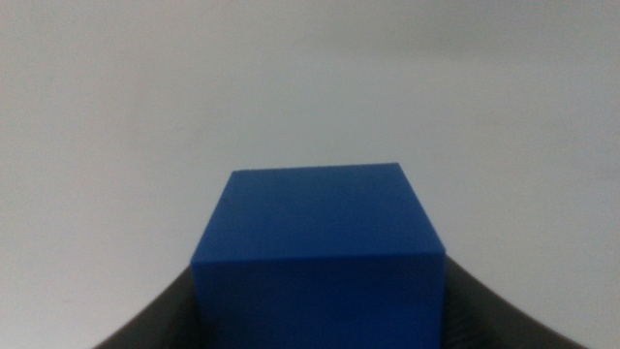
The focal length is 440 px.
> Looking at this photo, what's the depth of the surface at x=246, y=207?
about 12.7 centimetres
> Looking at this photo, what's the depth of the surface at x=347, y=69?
about 21.7 centimetres
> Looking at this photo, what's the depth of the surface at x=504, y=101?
about 22.2 centimetres
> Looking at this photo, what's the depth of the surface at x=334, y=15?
about 21.3 centimetres
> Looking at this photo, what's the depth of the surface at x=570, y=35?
about 21.3 centimetres
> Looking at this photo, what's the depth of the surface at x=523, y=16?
about 21.1 centimetres
